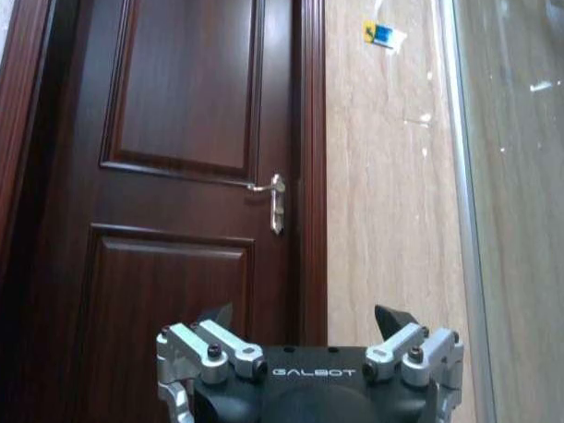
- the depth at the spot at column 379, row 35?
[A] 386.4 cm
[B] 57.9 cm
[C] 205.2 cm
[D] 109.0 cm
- [D]
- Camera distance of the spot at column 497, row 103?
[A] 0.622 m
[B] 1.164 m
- [B]
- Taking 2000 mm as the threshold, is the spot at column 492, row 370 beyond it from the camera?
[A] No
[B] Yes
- [A]
